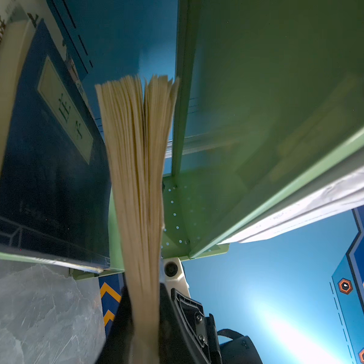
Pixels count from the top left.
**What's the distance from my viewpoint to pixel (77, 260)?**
The camera is 14.4 centimeters from pixel (77, 260).

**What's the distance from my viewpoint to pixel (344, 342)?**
The camera is 75.8 centimeters from pixel (344, 342).

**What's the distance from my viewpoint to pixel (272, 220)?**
The camera is 15.4 centimeters from pixel (272, 220).

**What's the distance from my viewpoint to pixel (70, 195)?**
The camera is 14.2 centimeters from pixel (70, 195).

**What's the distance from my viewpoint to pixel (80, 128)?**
The camera is 17.3 centimeters from pixel (80, 128).

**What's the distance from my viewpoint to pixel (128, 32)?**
The camera is 26.1 centimeters from pixel (128, 32).

